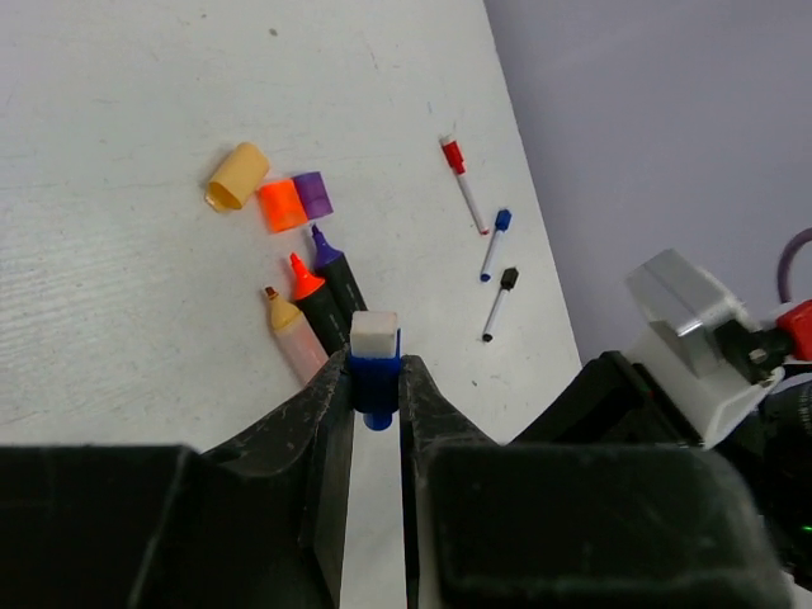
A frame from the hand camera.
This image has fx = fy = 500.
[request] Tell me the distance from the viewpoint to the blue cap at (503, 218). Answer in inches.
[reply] 22.5 inches
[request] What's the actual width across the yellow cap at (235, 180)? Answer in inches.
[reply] 0.9 inches
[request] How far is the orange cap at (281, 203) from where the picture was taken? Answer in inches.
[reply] 12.7 inches
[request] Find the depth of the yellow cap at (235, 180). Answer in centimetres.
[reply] 29.4 centimetres
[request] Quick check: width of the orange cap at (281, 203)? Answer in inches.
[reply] 1.0 inches
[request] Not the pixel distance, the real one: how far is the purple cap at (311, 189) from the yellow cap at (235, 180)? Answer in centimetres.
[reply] 6.3 centimetres
